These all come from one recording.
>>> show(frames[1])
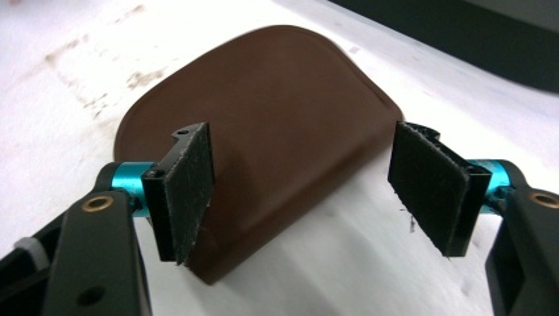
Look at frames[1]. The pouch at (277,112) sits 10.4 centimetres from the camera.
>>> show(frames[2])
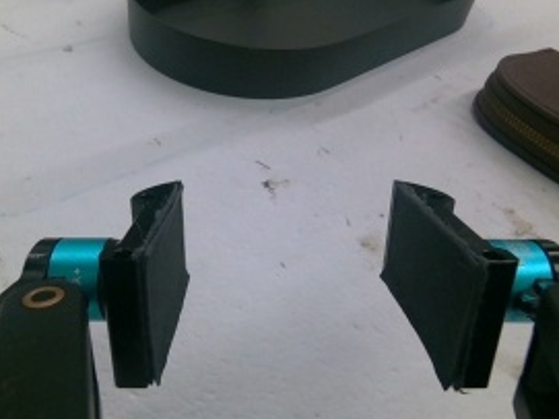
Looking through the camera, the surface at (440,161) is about 23.6 centimetres away.
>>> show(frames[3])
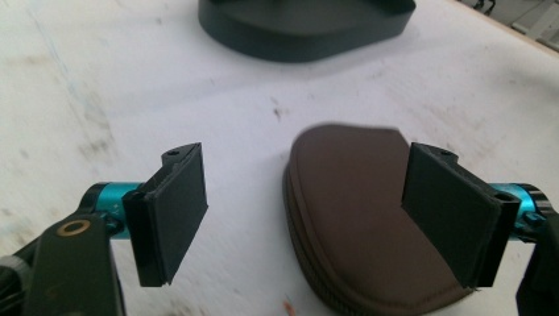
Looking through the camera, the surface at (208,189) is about 16.3 centimetres away.
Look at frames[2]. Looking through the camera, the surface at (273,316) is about 15.8 centimetres away.
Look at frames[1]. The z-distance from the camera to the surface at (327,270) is 10.9 centimetres.
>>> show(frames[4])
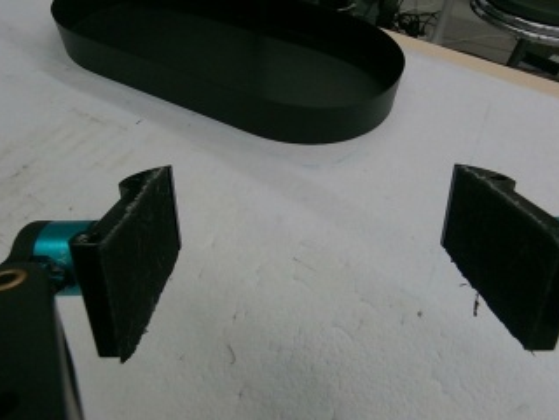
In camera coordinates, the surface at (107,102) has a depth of 27.3 centimetres.
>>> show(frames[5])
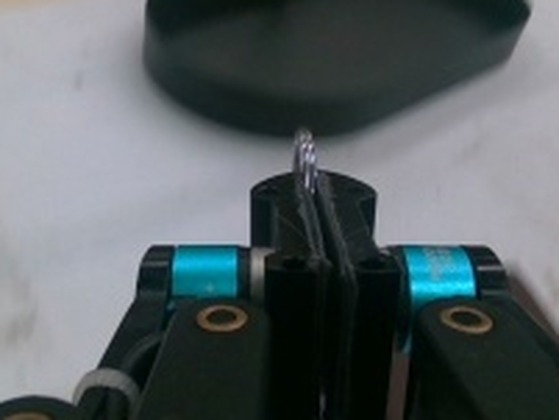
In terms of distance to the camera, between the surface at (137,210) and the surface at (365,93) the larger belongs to the surface at (365,93).
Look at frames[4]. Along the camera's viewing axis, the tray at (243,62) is 32.3 centimetres out.
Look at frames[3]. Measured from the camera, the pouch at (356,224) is 15.0 centimetres away.
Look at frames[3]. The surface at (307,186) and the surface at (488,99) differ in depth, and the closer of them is the surface at (307,186).
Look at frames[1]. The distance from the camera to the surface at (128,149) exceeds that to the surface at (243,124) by 2.6 centimetres.
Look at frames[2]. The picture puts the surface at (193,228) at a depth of 18.0 centimetres.
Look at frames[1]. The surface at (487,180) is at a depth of 6.6 centimetres.
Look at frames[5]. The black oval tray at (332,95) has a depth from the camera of 30.1 centimetres.
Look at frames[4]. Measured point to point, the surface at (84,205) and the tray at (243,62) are 18.5 centimetres apart.
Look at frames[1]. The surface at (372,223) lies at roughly 11.7 centimetres from the camera.
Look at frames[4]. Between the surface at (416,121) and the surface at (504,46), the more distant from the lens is the surface at (504,46).
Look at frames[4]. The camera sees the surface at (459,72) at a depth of 33.7 centimetres.
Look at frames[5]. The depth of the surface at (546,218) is 30.9 centimetres.
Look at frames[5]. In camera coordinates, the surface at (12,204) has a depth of 24.9 centimetres.
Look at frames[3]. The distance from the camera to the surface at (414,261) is 14.0 centimetres.
